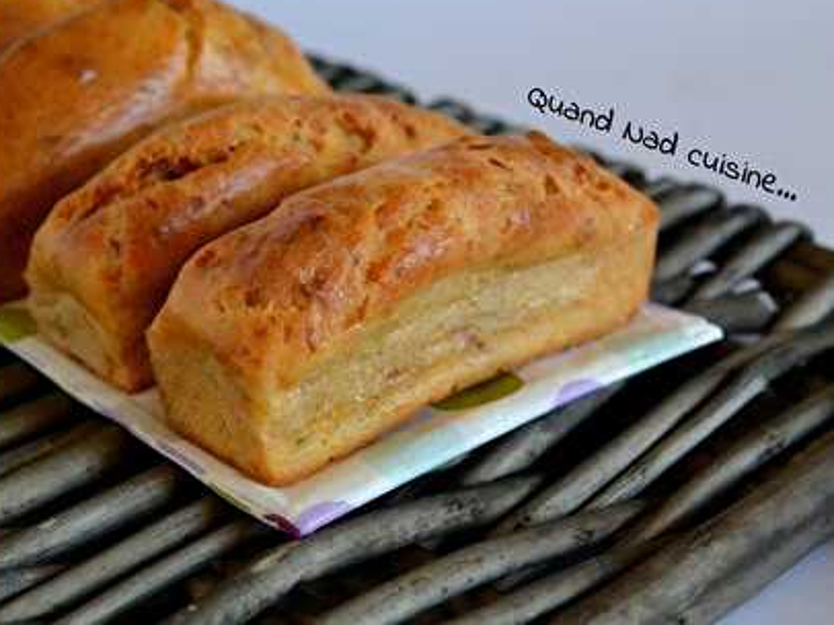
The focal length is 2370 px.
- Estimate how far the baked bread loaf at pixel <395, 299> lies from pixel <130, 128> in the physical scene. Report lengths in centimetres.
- That's roughly 8.8 cm.
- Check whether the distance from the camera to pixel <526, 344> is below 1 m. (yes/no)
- yes
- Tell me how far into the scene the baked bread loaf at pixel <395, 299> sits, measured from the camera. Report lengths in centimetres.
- Looks like 41.4 cm.
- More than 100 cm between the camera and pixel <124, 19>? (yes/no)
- no
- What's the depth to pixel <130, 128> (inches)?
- 18.8 in, roughly.
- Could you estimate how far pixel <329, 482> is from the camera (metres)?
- About 0.411 m from the camera.
